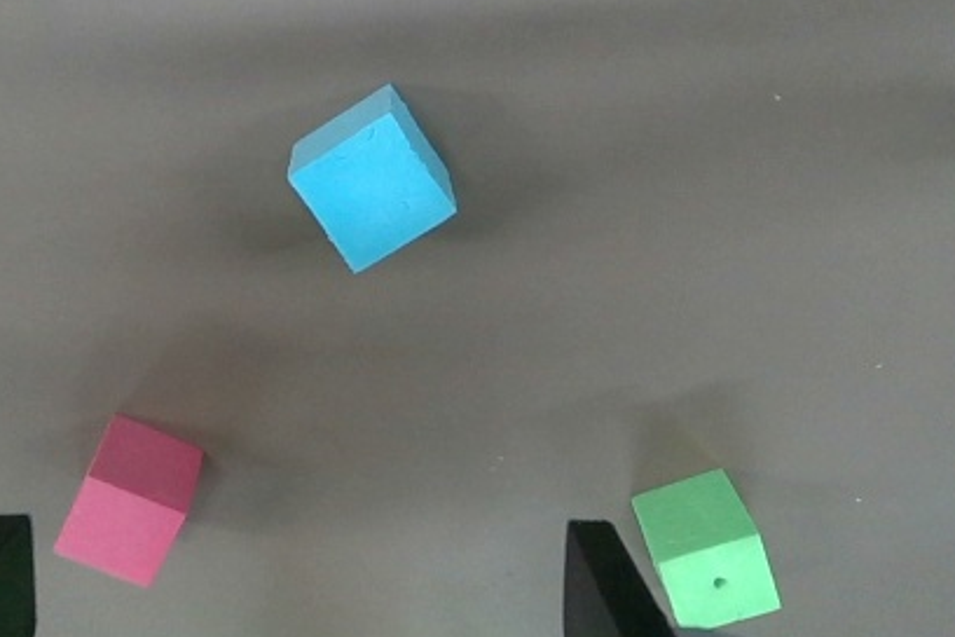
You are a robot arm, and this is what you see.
Q1. Is it false or true that the green cube at (705, 539) lies on the side of the red block at (127, 516) opposite the right?
A: true
B: false
A1. B: false

Q2. Which half of the photo should I crop off to keep the green cube at (705, 539), left or right?
A: right
B: left
A2. B: left

Q3. To shift a digital zoom from framing the red block at (127, 516) to framing the blue block at (366, 174), which horizontal direction must the view pan in the image, left or right?
A: left
B: right
A3. B: right

